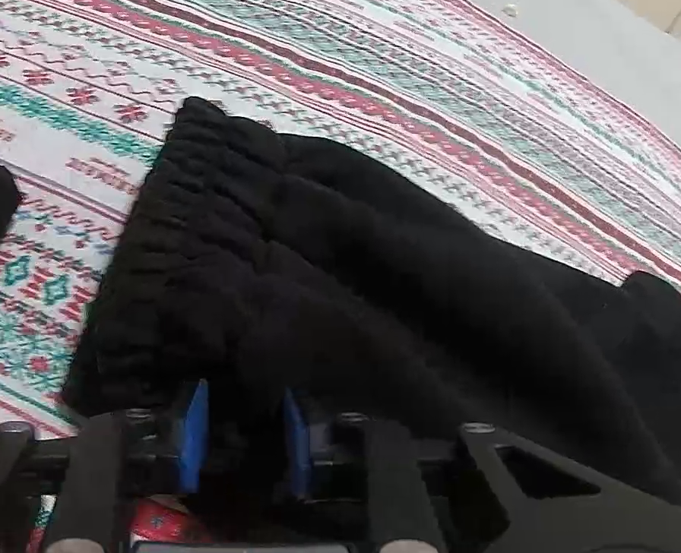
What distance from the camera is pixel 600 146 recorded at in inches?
20.26

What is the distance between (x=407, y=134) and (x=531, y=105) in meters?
0.19

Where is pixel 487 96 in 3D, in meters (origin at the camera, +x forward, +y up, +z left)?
(0.457, 0.151, -0.128)

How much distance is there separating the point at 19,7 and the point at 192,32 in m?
0.12

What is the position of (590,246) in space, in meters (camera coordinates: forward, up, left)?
(0.391, 0.021, -0.185)

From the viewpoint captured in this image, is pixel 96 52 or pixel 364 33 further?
pixel 364 33

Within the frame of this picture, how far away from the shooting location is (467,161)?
380 mm

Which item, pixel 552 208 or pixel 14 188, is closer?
pixel 14 188

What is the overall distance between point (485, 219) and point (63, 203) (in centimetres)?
24.4

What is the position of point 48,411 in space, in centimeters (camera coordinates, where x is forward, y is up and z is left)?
(17.3, -4.8, 9.9)

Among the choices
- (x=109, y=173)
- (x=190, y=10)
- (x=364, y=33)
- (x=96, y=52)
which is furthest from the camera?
(x=364, y=33)

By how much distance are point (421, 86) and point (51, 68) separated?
26.5 centimetres

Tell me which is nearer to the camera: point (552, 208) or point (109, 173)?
point (109, 173)

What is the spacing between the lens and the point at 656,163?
57.1 centimetres

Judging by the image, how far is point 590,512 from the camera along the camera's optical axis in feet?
0.23

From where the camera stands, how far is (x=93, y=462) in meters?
0.08

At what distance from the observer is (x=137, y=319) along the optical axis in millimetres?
150

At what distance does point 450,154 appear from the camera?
1.232 feet

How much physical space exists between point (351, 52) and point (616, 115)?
0.38 m

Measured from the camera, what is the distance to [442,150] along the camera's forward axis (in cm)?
37.5

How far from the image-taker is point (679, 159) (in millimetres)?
635

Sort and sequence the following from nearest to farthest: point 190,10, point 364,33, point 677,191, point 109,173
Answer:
point 109,173, point 190,10, point 364,33, point 677,191

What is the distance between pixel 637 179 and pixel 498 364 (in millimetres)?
419
